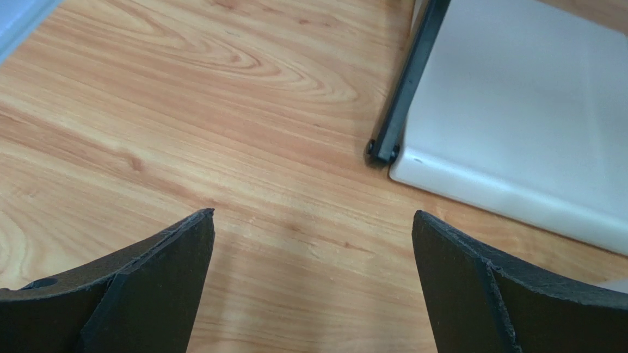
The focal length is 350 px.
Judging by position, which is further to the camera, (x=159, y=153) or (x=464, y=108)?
(x=464, y=108)

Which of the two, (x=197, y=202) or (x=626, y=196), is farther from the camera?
(x=626, y=196)

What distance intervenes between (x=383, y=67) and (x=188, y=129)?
178mm

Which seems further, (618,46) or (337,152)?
(618,46)

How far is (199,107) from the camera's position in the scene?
0.846 ft

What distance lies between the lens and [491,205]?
0.856 feet

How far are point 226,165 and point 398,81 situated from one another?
130 millimetres

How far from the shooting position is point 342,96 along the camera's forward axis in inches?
11.47

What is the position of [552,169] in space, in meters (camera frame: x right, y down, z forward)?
(0.185, -0.006, 0.272)

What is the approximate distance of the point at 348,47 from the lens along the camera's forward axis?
0.32 m

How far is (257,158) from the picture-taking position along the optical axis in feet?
0.82

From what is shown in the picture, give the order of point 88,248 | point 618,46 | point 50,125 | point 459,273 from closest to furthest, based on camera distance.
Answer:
point 459,273 → point 88,248 → point 50,125 → point 618,46

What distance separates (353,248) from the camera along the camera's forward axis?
23.7 cm

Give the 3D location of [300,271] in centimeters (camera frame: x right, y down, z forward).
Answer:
(-0.9, 6.0, 22.3)

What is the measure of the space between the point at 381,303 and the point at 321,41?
0.731ft

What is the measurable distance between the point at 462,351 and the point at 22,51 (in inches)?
12.56

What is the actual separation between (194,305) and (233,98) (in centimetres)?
18.0

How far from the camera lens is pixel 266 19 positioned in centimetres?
31.1

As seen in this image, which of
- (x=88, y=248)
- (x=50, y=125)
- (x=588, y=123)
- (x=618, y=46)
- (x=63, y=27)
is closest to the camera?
(x=88, y=248)

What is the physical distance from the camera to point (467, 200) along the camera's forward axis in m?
0.26

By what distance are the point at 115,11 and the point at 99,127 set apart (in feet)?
0.36

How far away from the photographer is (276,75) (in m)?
0.29

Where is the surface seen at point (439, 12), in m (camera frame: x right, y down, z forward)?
(0.080, -0.105, 0.223)
